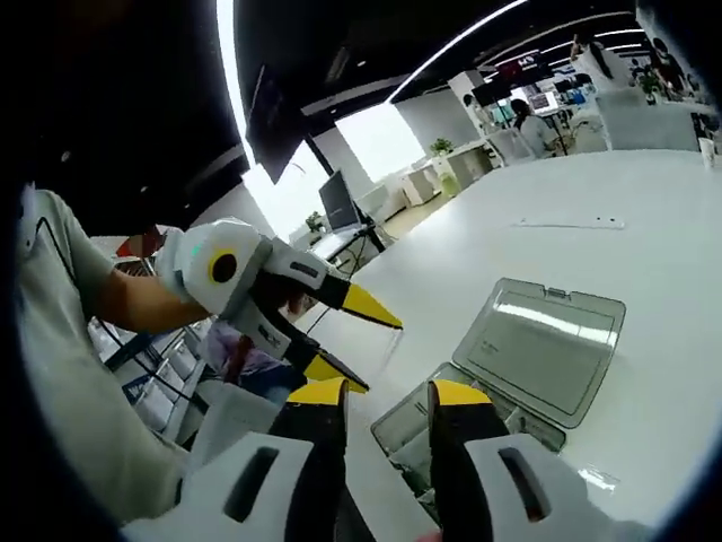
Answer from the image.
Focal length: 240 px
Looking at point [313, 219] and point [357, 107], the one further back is point [357, 107].
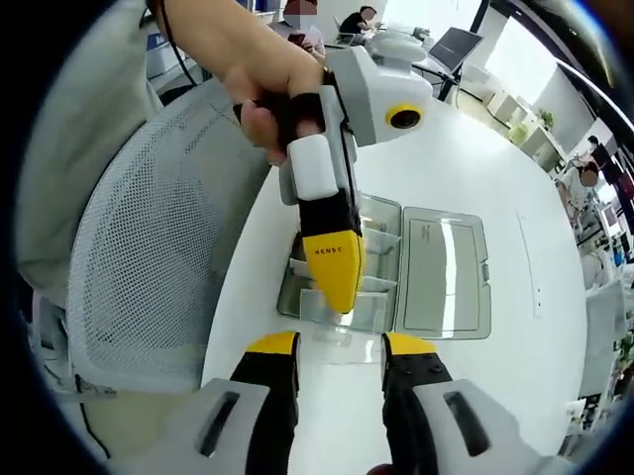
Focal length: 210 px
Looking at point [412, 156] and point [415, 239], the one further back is point [412, 156].
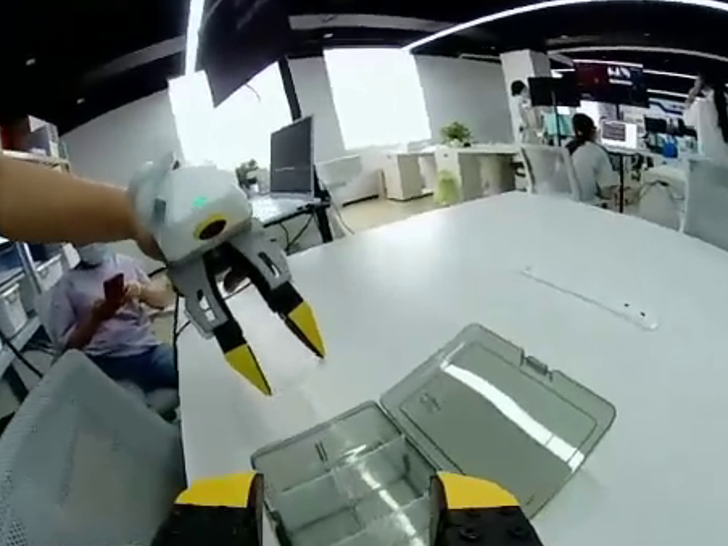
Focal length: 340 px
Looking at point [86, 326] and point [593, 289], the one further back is point [86, 326].
